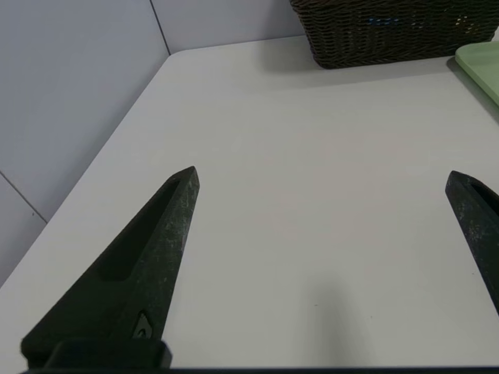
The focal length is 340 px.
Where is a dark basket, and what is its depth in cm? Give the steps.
Location: (363, 31)
Edges: (306, 34), (493, 34)
Size in pixels = 493 - 306 = 187 px
Physical size: about 24.0 cm
Depth = focal length * physical size / size in pixels = 340 * 24.0 / 187 = 43.6 cm
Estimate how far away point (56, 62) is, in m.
0.330
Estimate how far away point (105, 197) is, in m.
0.304
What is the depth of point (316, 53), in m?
0.446
